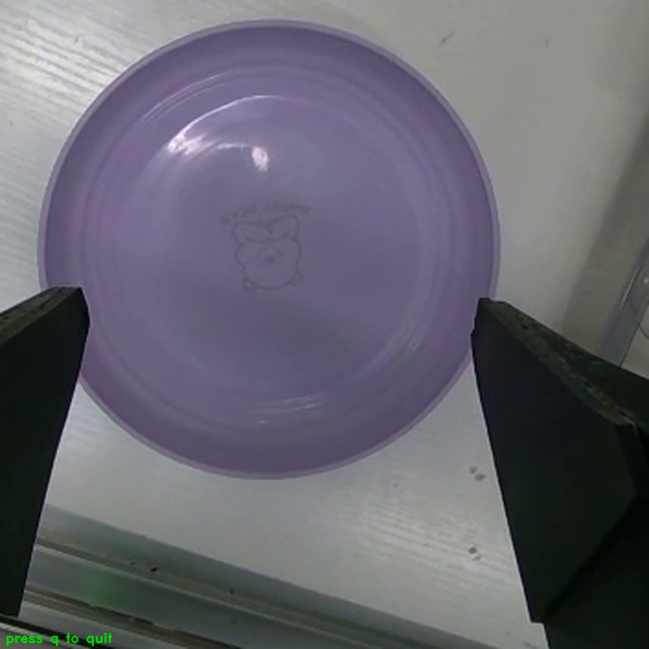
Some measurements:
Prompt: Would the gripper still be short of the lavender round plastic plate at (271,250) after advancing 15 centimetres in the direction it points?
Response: nope

